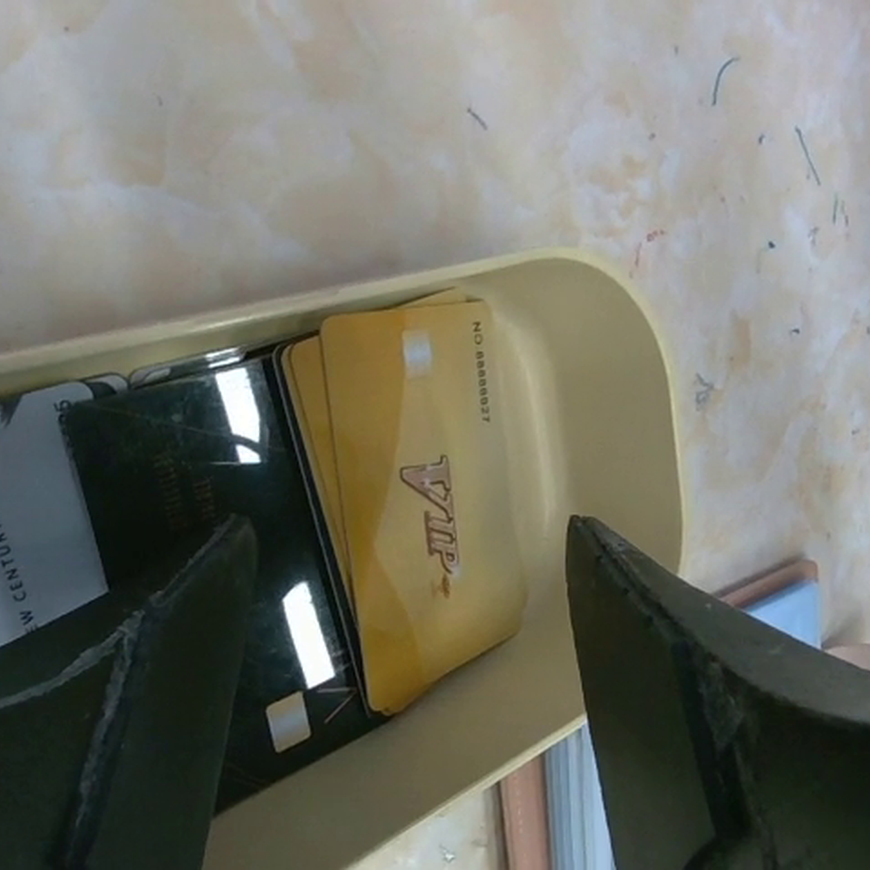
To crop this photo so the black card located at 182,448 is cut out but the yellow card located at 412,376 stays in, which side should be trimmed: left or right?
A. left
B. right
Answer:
A. left
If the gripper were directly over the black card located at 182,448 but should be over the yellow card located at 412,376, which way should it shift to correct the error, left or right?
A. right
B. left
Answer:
A. right
